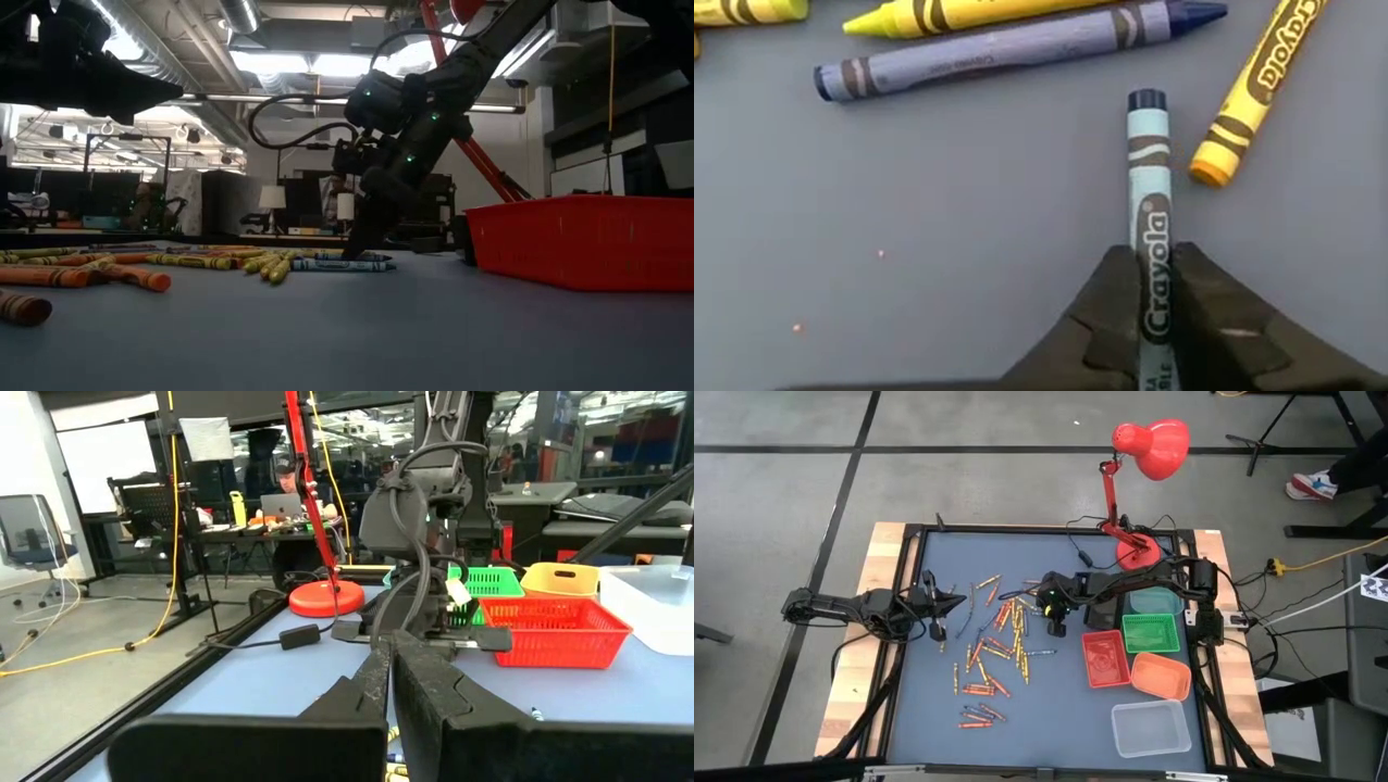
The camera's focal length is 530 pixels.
### Distance of the dark blue crayon seen at (1009, 46) relative to point (1131, 90)? No need to be exact. Reply in plain English.
The dark blue crayon seen at (1009, 46) lies at a distance from point (1131, 90) of about 3 cm.

### Distance of the light blue crayon seen at (1149, 209) relative to point (1300, 243)? No need to be exact. Reply in plain English.
The light blue crayon seen at (1149, 209) lies at a distance from point (1300, 243) of about 3 cm.

### Distance of point (1170, 339) relative to point (901, 290)? No need to be exact. Reply in plain English.
Point (1170, 339) lies at a distance from point (901, 290) of about 6 cm.

### Distance of point (978, 185) relative to point (857, 74)? No need to be exact. Reply in plain English.
Point (978, 185) lies at a distance from point (857, 74) of about 4 cm.

### What distance is point (1170, 339) from the camera at? No need to be exact. Reply in plain English.
The camera is separated from point (1170, 339) by 10 cm.

### Camera distance of point (901, 290)? No need to be exact. Reply in plain English.
By my estimate, point (901, 290) is 12 cm from the camera.

### depth from camera for the light blue crayon seen at (1149, 209)
No need to be exact. Reply in plain English.
The camera's distance to the light blue crayon seen at (1149, 209) comes out to 10 cm.

